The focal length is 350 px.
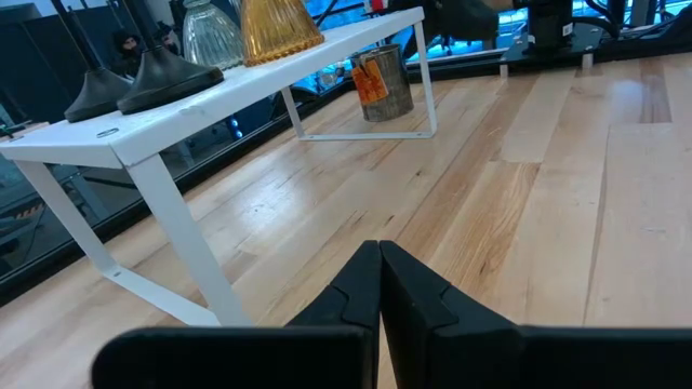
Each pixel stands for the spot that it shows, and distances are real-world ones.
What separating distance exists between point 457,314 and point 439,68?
683mm

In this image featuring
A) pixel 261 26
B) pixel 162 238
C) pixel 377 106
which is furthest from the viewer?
pixel 377 106

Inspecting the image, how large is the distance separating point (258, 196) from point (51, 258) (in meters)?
0.238

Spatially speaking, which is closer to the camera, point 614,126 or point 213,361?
point 213,361

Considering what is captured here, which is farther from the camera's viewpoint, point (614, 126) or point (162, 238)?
point (162, 238)

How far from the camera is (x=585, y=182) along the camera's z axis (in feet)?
0.908

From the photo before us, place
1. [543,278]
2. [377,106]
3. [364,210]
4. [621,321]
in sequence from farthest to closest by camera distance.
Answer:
[377,106] → [364,210] → [543,278] → [621,321]

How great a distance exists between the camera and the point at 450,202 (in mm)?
303

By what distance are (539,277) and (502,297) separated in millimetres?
27

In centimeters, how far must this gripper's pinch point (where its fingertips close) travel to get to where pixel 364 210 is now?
22.0

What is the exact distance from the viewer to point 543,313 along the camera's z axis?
0.187 m

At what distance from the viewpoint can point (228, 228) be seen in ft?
1.205

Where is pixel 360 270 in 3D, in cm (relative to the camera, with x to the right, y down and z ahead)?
(0.3, 1.7, 8.3)

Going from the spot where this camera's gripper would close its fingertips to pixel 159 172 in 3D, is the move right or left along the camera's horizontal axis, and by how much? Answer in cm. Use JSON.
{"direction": "left", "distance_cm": 9.8}

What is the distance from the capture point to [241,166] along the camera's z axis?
52.9 cm

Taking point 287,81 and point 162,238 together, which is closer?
point 287,81

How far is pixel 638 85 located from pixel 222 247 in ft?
1.674

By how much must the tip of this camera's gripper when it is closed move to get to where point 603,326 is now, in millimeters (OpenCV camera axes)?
(117, 45, 62)

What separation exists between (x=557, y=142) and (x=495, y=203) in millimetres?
123

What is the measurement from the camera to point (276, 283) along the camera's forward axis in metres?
0.269

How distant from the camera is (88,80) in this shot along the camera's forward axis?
0.278 metres

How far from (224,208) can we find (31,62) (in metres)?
3.775

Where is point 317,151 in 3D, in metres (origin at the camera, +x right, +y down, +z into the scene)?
(-0.044, -0.066, 0.500)

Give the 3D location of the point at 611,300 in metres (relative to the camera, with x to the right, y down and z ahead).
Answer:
(0.139, 0.054, 0.183)

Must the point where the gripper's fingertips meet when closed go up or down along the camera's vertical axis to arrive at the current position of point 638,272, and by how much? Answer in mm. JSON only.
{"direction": "down", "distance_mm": 23}

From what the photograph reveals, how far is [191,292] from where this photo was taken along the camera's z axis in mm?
288

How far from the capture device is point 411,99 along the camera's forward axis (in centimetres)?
56.2
